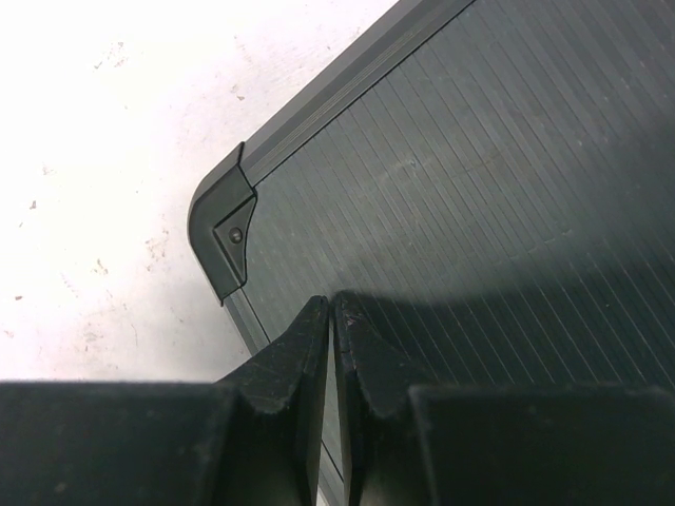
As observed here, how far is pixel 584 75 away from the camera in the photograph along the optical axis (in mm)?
109

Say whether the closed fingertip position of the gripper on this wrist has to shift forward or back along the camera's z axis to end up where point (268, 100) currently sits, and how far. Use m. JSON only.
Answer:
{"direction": "forward", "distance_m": 0.105}

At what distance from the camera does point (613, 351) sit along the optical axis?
0.373 ft

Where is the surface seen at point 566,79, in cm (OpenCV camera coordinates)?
(5.6, -4.3, 11.1)

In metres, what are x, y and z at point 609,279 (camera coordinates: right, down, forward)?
(0.067, 0.007, 0.112)

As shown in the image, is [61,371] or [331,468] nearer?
[331,468]

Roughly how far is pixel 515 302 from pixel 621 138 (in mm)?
47

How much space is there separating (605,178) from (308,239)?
8.5 cm

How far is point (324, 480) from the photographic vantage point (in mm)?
155

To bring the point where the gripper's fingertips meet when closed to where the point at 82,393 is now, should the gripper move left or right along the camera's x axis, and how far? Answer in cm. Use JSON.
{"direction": "left", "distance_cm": 1.7}

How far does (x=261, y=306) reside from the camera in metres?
0.161

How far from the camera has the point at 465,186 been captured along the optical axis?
0.408 ft

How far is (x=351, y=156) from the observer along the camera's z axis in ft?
0.453

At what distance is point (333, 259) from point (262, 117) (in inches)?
5.63

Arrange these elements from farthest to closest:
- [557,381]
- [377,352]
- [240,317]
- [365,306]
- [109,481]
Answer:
[240,317] → [365,306] → [557,381] → [377,352] → [109,481]

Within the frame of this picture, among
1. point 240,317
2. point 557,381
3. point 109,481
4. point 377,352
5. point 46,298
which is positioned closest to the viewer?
point 109,481

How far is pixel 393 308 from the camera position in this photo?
13.8cm

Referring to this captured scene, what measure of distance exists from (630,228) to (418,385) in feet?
0.225

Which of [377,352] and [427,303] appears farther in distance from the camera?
[427,303]

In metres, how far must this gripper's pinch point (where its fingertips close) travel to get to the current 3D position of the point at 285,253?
0.024

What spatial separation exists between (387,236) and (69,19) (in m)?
0.313

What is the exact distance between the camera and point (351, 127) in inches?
5.39

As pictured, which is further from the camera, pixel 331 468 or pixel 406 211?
pixel 331 468

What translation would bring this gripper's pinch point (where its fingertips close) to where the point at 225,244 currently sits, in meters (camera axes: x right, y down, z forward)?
(-0.038, -0.021, 0.014)

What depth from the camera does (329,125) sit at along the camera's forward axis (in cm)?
14.0

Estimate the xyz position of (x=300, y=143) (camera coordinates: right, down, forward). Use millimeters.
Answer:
(-12, -34, 145)

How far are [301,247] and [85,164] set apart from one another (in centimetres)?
25.4
